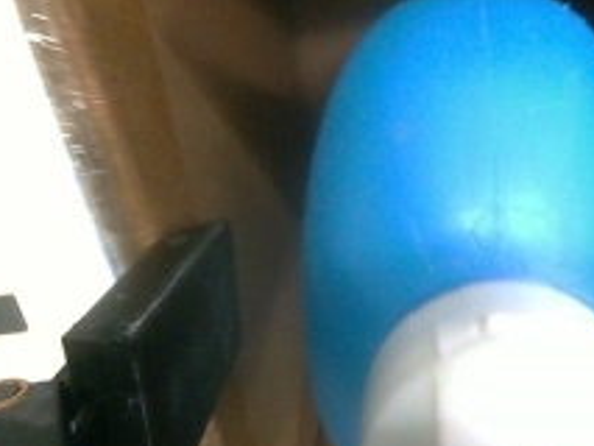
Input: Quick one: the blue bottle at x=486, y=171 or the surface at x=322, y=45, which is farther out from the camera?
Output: the surface at x=322, y=45
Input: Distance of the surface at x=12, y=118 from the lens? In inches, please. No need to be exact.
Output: 11 inches
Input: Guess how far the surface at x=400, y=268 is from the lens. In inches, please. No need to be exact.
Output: 3 inches
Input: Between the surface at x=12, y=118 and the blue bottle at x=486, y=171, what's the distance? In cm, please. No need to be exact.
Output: 26 centimeters
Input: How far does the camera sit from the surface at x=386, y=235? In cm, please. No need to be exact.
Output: 7 centimeters
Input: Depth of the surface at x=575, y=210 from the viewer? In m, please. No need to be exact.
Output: 0.07 meters
